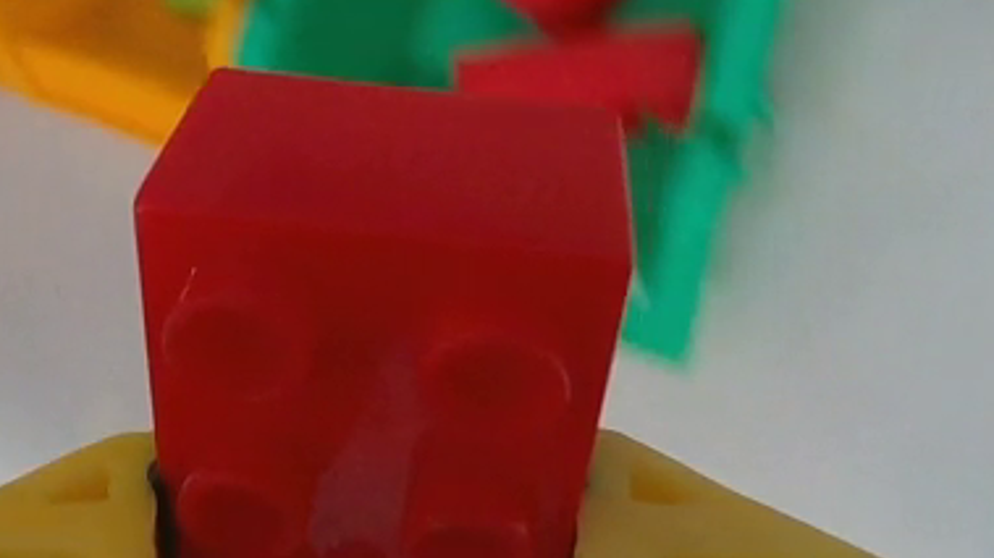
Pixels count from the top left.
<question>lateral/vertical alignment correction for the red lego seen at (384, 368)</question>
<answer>Right: 0.001 metres; up: 0.028 metres</answer>
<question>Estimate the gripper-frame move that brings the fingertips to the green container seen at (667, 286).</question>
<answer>Right: 0.068 metres; down: 0.061 metres; forward: 0.119 metres</answer>
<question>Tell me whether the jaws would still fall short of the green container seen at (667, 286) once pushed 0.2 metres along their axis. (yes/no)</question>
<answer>No</answer>
